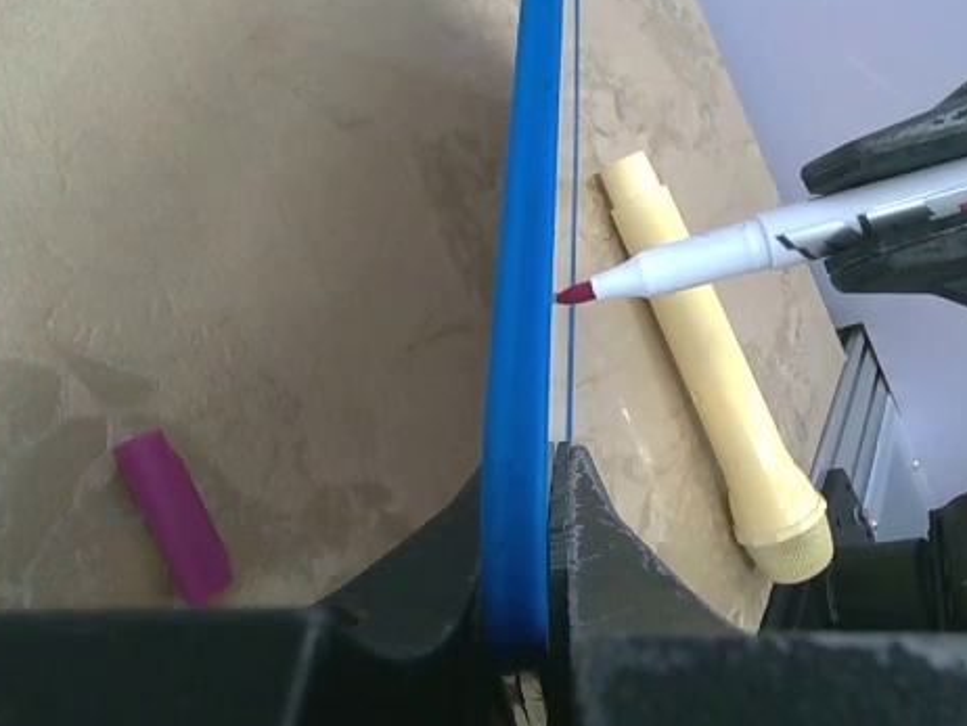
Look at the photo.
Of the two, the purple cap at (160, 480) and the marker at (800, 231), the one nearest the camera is the marker.
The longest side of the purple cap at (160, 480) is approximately 41 mm.
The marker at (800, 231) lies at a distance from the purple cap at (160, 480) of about 153 mm.
